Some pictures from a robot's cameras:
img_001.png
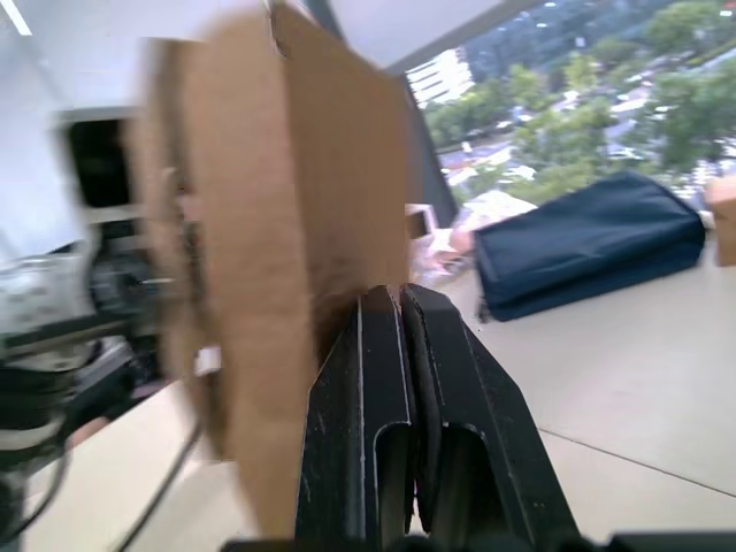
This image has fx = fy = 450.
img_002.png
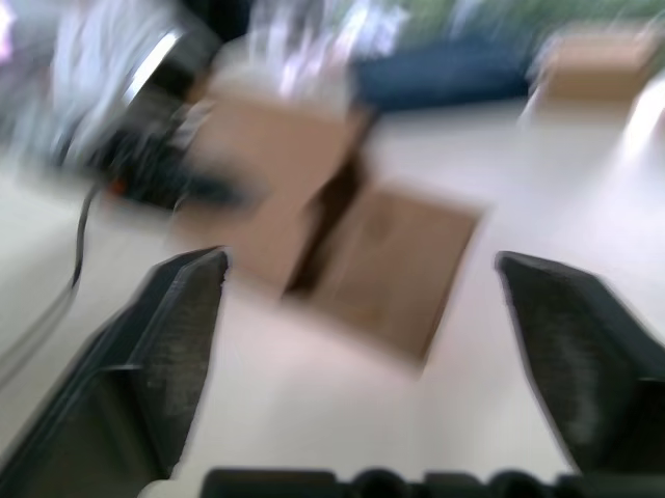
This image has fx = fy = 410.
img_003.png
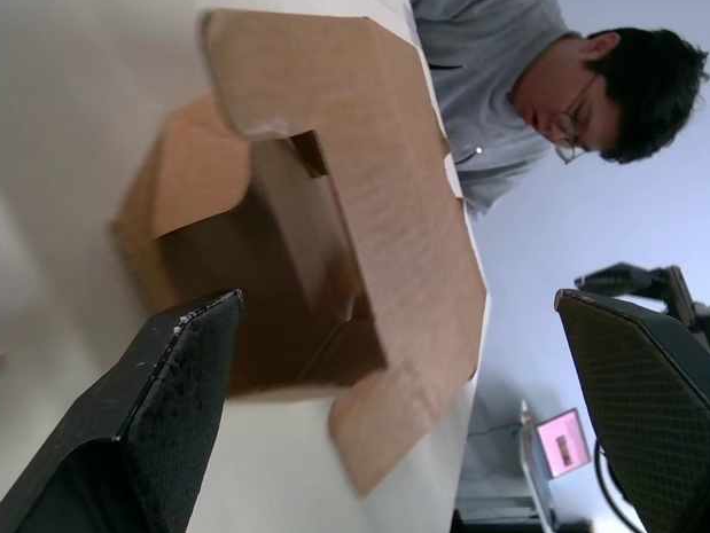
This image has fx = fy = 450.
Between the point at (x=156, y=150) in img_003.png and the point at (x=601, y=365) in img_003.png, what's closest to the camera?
The point at (x=601, y=365) in img_003.png.
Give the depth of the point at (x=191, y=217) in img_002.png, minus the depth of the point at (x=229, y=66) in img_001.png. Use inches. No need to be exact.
5 in.
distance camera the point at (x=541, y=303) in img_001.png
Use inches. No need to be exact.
18 in.
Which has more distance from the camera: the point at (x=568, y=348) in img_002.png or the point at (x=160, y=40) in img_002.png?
The point at (x=160, y=40) in img_002.png.
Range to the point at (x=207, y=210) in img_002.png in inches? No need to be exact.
8 in.
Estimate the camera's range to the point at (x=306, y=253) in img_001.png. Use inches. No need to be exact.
3 in.
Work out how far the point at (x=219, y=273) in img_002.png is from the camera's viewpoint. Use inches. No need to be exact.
4 in.
